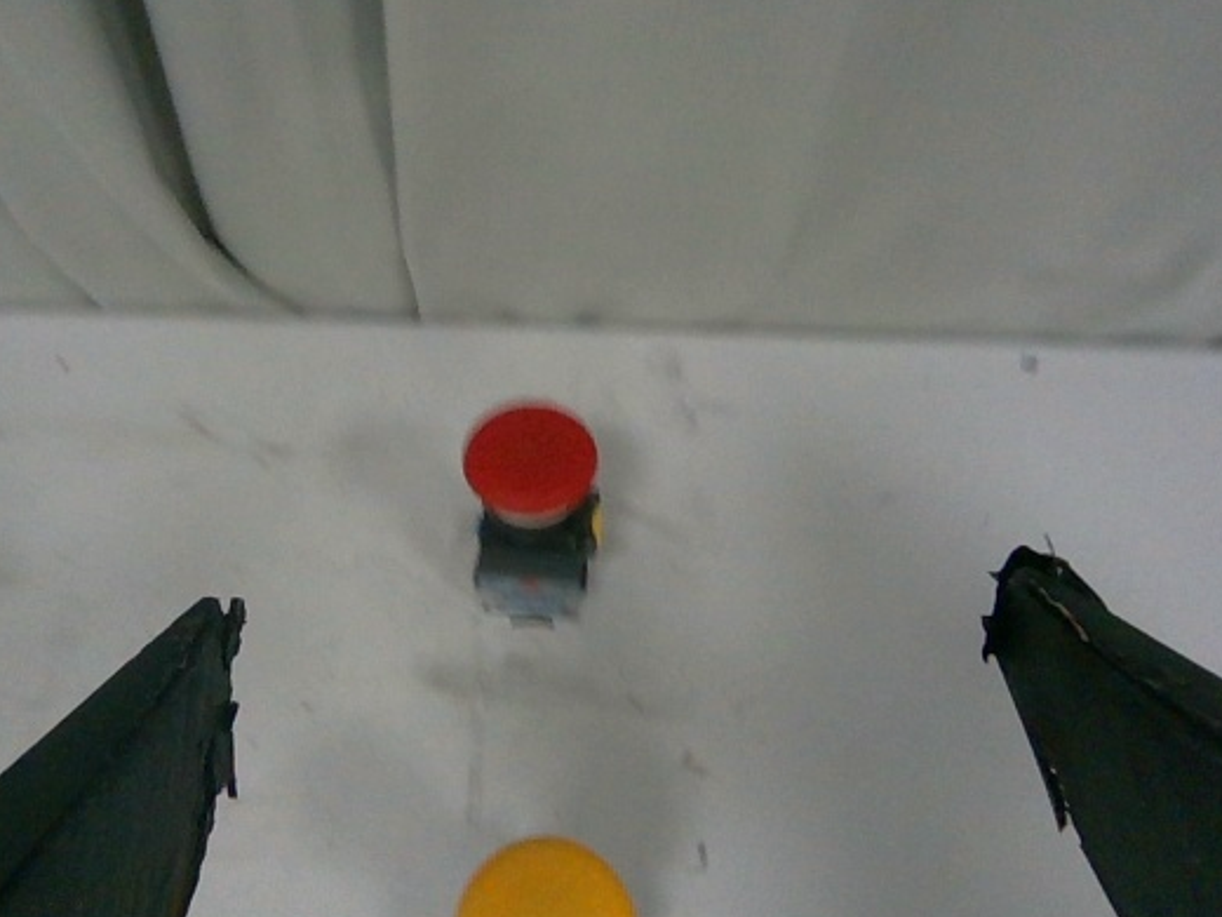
Take the red-capped button as the reference point: in the frame, is the yellow cap located at (544, 892) up or down from it?
Down
Is the red-capped button too wide for fingers limited to a 2 centimeters opening?
Yep
